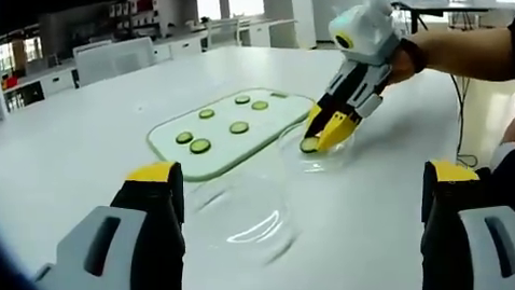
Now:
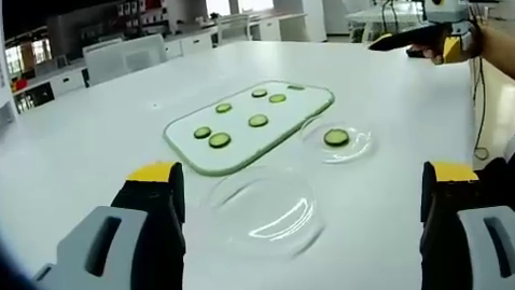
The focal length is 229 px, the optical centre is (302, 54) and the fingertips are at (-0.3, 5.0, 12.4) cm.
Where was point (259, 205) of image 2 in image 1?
[234, 212]
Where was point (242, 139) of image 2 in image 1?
[223, 145]
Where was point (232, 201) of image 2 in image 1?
[207, 207]
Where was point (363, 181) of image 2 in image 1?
[339, 191]
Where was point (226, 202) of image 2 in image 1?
[202, 208]
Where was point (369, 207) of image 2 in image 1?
[343, 216]
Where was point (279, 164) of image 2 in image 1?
[255, 172]
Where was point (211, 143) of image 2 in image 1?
[192, 149]
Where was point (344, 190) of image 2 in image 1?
[319, 199]
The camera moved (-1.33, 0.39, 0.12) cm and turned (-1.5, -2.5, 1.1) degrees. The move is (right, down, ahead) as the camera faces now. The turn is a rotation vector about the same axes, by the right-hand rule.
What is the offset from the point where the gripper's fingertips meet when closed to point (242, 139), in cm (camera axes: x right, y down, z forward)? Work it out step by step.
Same point in image 1: (223, 145)
Lens distortion: too large to triangulate
Depth ≈ 30.4 cm
Right of the camera ≈ -8.5 cm
Down from the camera ≈ 12.3 cm
Offset = (right, down, depth) − fingertips = (-8.5, 12.3, 30.4) − (-0.3, 5.0, 12.4) = (-8.2, 7.3, 18.0) cm
Would closing now pinch that exact spot? no
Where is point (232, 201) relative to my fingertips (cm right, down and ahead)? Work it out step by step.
Same point in image 1: (207, 207)
Lens distortion: too large to triangulate
Depth ≈ 19.3 cm
Right of the camera ≈ -7.2 cm
Down from the camera ≈ 15.2 cm
Offset = (right, down, depth) − fingertips = (-7.2, 15.2, 19.3) − (-0.3, 5.0, 12.4) = (-6.9, 10.2, 6.9) cm
Would closing now pinch that exact spot? no
